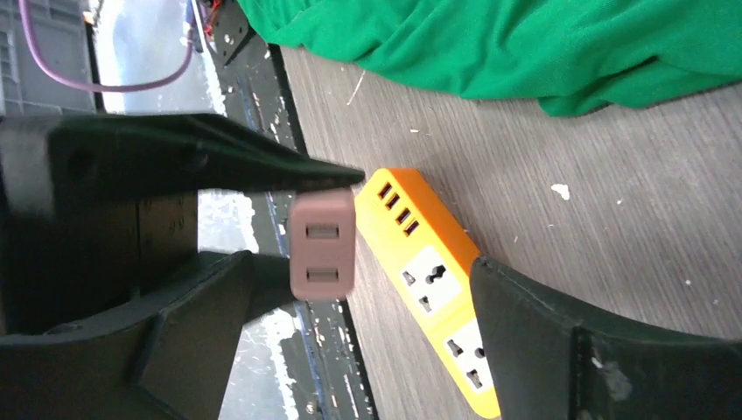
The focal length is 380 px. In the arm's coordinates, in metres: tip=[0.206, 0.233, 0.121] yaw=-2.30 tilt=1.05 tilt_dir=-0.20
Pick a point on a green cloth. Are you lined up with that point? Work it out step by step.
Green cloth: pixel (583, 54)
Spot straight below the gripper: (358, 260)
Offset right in the image ≈ 0.065 m
Offset up in the image ≈ 0.082 m
Image right, in the arm's axes = (cos(yaw), sin(yaw)) = (cos(-2.30), sin(-2.30)) = (-0.666, -0.746)
Image up, in the arm's axes = (-sin(yaw), cos(yaw)) = (0.746, -0.666)
Move = offset right × image right + offset up × image up = 0.065 × (-0.666, -0.746) + 0.082 × (0.746, -0.666) = (0.018, -0.103) m
Target = tip + move = (0.206, 0.233) + (0.018, -0.103) = (0.224, 0.130) m
Distance to move = √(0.018² + (-0.103)²) = 0.105 m
Lined up (within 0.02 m)? 0.105 ≥ 0.02, so no
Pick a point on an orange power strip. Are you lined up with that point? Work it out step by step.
Orange power strip: pixel (426, 251)
Spot straight below the gripper: (358, 260)
Offset right in the image ≈ -0.022 m, after correcting for the viewing angle (in raw pixels, the point is right of the landing spot)
Offset up in the image ≈ -0.007 m, after correcting for the viewing angle (in raw pixels, the point is above the landing spot)
Image right, in the arm's axes = (cos(yaw), sin(yaw)) = (cos(-2.30), sin(-2.30)) = (-0.666, -0.746)
Image up, in the arm's axes = (-sin(yaw), cos(yaw)) = (0.746, -0.666)
Move = offset right × image right + offset up × image up = -0.022 × (-0.666, -0.746) + (-0.007) × (0.746, -0.666) = (0.009, 0.021) m
Target = tip + move = (0.206, 0.233) + (0.009, 0.021) = (0.215, 0.254) m
Distance to move = √(0.009² + 0.021²) = 0.023 m
Lined up (within 0.02 m)? 0.023 ≥ 0.02, so no
